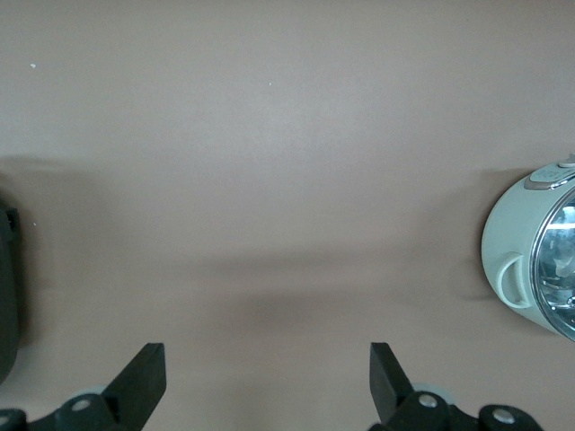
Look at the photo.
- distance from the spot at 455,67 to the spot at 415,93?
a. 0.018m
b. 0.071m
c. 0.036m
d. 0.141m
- b. 0.071m
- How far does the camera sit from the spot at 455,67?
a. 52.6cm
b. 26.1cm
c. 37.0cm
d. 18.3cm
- a. 52.6cm
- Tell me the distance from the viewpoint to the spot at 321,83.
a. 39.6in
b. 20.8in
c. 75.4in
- b. 20.8in
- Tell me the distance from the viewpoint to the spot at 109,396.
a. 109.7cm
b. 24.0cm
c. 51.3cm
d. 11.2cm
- d. 11.2cm
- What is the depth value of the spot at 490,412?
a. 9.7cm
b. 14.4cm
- a. 9.7cm
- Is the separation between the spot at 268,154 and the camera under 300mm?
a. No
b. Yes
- a. No
